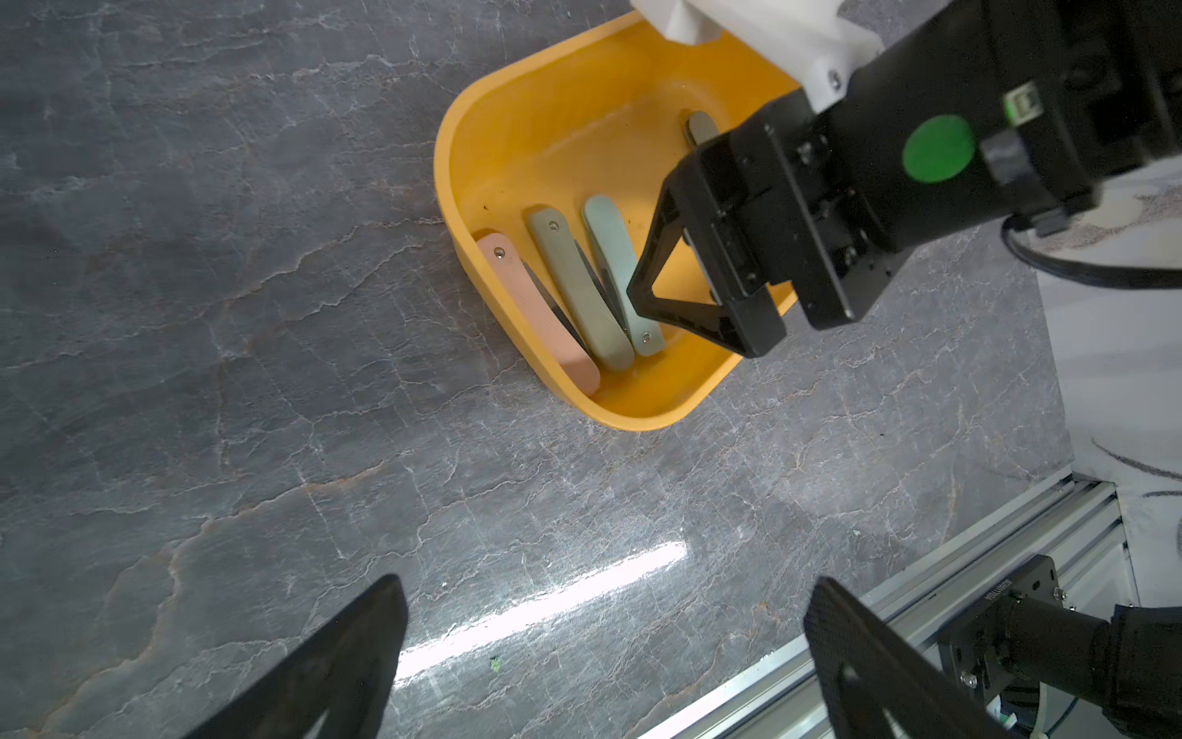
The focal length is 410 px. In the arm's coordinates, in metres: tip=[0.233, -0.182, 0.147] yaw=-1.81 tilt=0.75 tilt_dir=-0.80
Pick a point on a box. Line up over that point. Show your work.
Box: pixel (530, 103)
Where the gripper would land: (482, 504)
Offset right in the picture ≈ 0.007 m
Offset up in the picture ≈ 0.187 m
Picture right, in the arm's axes = (cos(yaw), sin(yaw)) = (cos(-1.81), sin(-1.81)) = (-0.237, -0.972)
Picture up, in the arm's axes = (-sin(yaw), cos(yaw)) = (0.972, -0.237)
Move = offset right × picture right + offset up × picture up = 0.007 × (-0.237, -0.972) + 0.187 × (0.972, -0.237) = (0.180, -0.051) m
Goal = tip + move = (0.233, -0.182) + (0.180, -0.051) = (0.413, -0.233) m
Distance to move = √(0.180² + (-0.051)²) = 0.187 m
Lined up already (within 0.02 m)? 0.187 ≥ 0.02, so no
